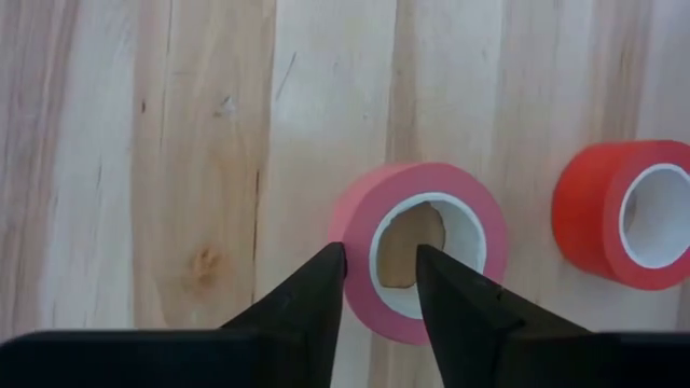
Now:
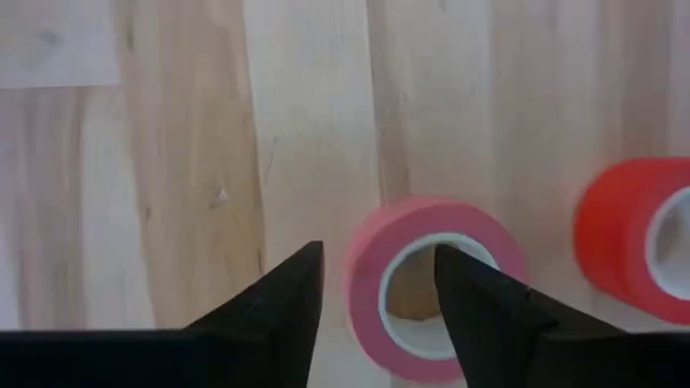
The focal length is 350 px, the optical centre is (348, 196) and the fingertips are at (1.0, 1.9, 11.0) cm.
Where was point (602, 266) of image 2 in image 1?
[577, 238]
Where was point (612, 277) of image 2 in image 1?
[586, 249]
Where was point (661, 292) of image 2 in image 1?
[632, 262]
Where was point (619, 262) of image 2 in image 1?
[594, 235]
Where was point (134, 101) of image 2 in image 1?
out of view
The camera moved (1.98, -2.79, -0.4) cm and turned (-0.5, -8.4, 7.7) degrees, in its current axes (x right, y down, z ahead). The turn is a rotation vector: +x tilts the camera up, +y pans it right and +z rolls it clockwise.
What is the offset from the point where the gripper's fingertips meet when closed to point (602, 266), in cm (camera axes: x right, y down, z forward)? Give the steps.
Same point in image 1: (577, 238)
Lens distortion: small
Without the rotation = (577, 238) rotated by (0.5, 8.4, -7.7) degrees = (662, 201)
Disparity in y = 201 − 266 = -65 px
Pixels from centre = 201 − 196 = 5 px
Depth = (focal length × move down − pixels from centre × move ahead) ÷ disparity = (350 × (-2.79) − 5 × (-0.4)) ÷ (-65) = (-976.5 − (-2)) ÷ (-65) = -974.5 ÷ (-65) = 15.0 cm
Right of the camera = (x − centre x) × depth ÷ focal length = (602 − 348) × 15.0 ÷ 350 = 10.9 cm
Down from the camera = (y − centre y) × depth ÷ focal length = (266 − 196) × 15.0 ÷ 350 = 3.0 cm
Offset = (right, down, depth) − fingertips = (10.9, 3.0, 15.0) − (1.0, 1.9, 11.0) = (9.9, 1.1, 4.0) cm
Between the fingers? no
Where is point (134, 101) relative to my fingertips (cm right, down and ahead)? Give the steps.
Same point in image 1: out of view, so can't triangulate
Estimated depth ≈ 12.4 cm
Right of the camera = (x − centre x) × depth ÷ focal length = (134 − 348) × 12.4 ÷ 350 = -7.6 cm
Down from the camera = (y − centre y) × depth ÷ focal length = (101 − 196) × 12.4 ÷ 350 = -3.4 cm
Offset = (right, down, depth) − fingertips = (-7.6, -3.4, 12.4) − (1.0, 1.9, 11.0) = (-8.6, -5.3, 1.4) cm
Between the fingers? no
